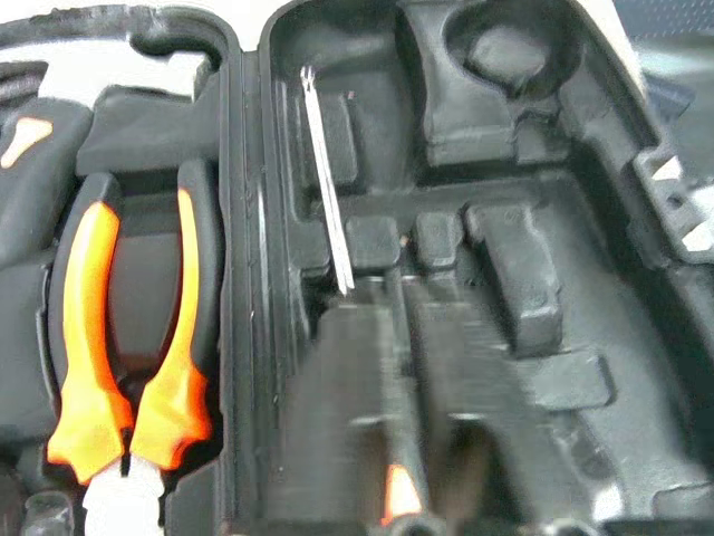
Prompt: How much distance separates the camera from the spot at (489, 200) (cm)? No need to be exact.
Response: roughly 17 centimetres

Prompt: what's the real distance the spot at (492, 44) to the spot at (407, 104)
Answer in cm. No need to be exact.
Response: roughly 5 centimetres

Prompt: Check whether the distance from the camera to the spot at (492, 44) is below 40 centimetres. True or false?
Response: true

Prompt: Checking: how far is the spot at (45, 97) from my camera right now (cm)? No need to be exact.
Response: roughly 17 centimetres

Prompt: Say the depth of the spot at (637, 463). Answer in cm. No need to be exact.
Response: roughly 13 centimetres

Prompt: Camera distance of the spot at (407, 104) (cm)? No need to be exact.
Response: roughly 19 centimetres

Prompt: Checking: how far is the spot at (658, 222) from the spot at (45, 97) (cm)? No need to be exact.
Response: roughly 23 centimetres

